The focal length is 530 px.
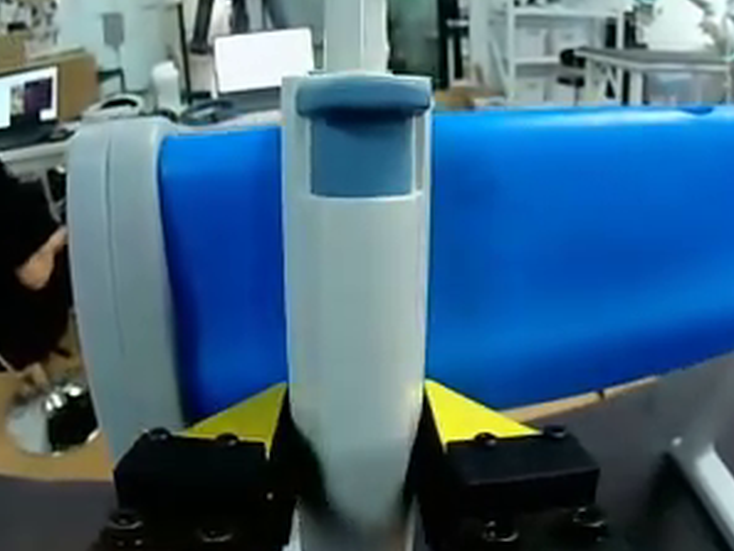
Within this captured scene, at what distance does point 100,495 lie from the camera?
32.0 cm

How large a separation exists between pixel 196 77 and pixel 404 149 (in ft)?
18.160

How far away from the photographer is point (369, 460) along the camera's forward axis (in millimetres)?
93

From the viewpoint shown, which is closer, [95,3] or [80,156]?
[80,156]

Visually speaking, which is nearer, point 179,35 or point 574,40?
point 574,40

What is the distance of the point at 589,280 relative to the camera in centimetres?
11.2

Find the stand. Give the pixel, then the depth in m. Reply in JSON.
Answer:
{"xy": [621, 243], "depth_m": 0.110}

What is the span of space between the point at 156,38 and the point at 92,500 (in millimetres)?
5707

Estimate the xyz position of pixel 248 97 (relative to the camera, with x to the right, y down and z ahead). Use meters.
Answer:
(-0.393, -0.581, 1.632)

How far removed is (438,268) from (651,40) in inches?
215.68

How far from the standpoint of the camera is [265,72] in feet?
5.589

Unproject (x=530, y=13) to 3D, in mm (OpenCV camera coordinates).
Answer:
(1396, -2143, 3849)

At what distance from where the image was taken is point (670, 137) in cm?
10.8

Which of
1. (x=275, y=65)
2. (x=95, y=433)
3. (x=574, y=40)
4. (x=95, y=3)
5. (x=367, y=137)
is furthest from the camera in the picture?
(x=95, y=3)

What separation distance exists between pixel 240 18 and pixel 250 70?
46.01 inches

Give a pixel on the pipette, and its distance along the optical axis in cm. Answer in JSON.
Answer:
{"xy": [352, 290], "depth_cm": 8.3}

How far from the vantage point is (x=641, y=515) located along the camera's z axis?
0.286 meters

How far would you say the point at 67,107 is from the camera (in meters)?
2.690

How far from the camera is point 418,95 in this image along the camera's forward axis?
0.243 ft
